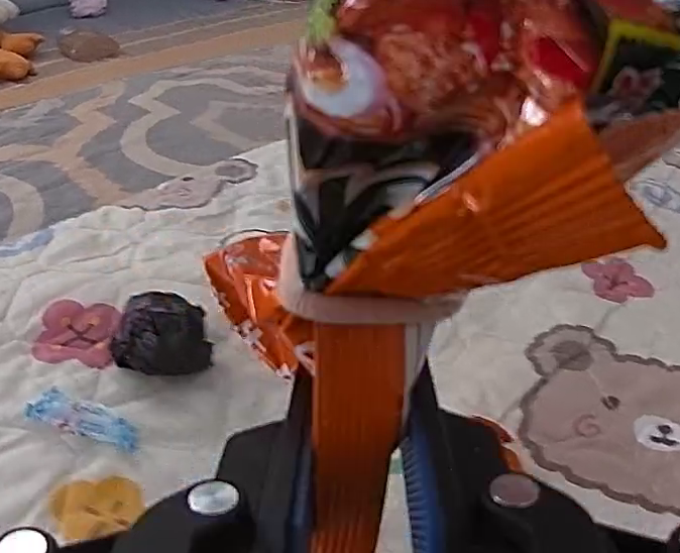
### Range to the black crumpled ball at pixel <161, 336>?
42.8 centimeters

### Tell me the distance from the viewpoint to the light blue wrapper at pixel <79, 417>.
40.1 centimeters

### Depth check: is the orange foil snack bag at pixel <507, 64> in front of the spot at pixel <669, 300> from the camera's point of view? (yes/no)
Yes

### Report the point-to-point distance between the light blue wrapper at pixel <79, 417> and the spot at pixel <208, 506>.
36.6 centimeters

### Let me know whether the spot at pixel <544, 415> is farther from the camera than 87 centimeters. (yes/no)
No

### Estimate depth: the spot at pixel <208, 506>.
8.2 centimeters

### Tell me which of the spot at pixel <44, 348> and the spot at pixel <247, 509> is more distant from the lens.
The spot at pixel <44, 348>

